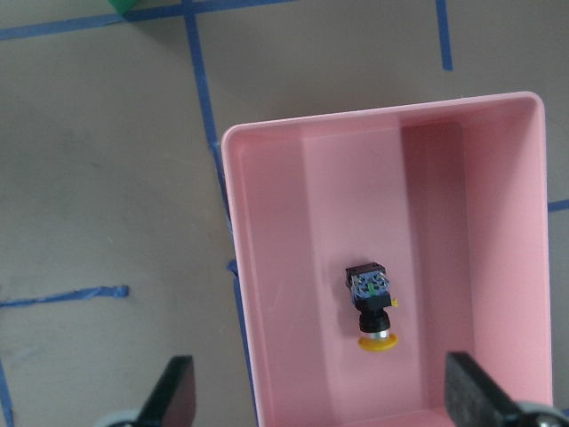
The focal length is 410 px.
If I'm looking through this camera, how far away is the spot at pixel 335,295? ~0.404 metres.
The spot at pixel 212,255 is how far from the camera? ~0.392 metres.
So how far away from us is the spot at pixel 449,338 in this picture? ~0.423 metres.
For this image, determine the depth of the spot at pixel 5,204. ~0.373 metres.
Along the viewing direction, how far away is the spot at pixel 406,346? ~0.418 metres.
